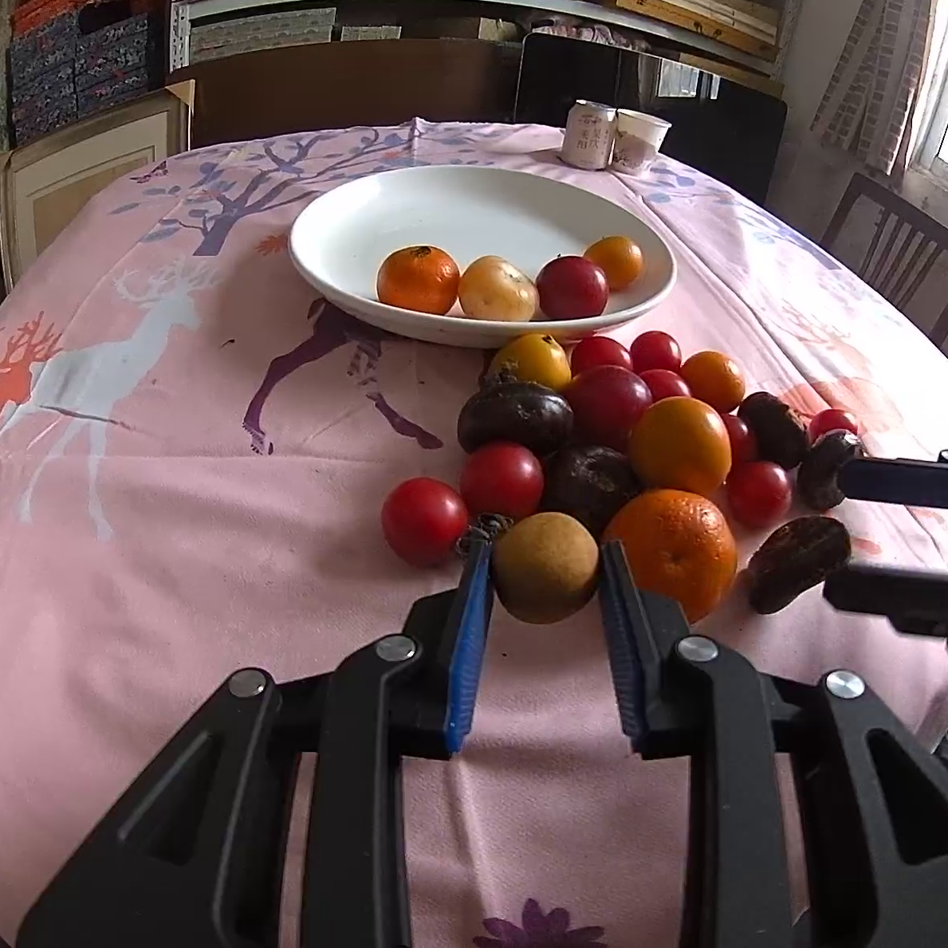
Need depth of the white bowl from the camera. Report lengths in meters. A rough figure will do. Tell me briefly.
Roughly 0.32 metres from the viewpoint.
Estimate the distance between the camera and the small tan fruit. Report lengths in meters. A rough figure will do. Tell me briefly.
Roughly 0.11 metres from the viewpoint.
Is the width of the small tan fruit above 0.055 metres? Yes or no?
No.
